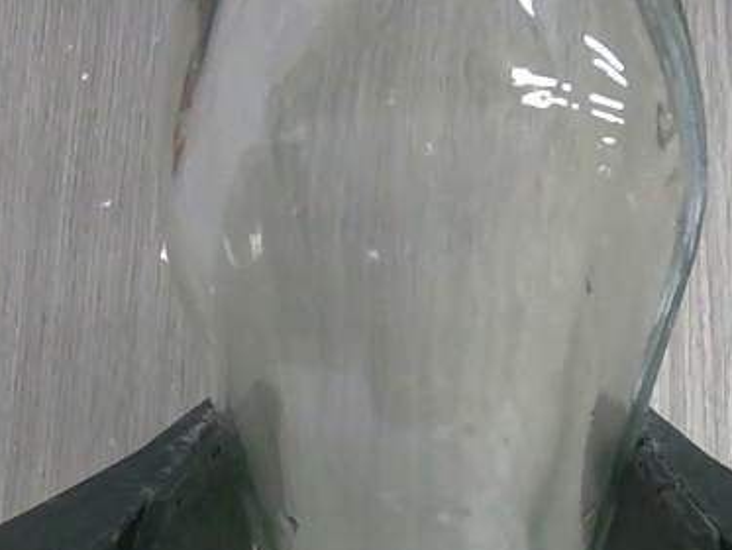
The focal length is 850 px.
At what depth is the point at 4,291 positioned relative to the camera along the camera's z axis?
28.4 centimetres

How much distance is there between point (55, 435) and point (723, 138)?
241 mm

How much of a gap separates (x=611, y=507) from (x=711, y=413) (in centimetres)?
17.1

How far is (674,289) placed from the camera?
0.273 m

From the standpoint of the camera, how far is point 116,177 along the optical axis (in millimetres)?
289

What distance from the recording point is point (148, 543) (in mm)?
88

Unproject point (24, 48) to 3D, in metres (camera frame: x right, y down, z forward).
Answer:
(-0.114, -0.076, 0.298)

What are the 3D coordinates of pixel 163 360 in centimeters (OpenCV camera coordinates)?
(-6.4, 2.8, 27.8)

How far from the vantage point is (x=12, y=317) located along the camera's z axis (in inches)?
11.13

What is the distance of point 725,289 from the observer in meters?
0.273

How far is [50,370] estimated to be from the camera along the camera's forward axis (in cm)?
27.9

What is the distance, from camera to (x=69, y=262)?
0.285 meters

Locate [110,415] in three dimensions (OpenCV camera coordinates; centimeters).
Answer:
(-8.0, 4.5, 27.6)

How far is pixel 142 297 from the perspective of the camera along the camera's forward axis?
0.924 feet
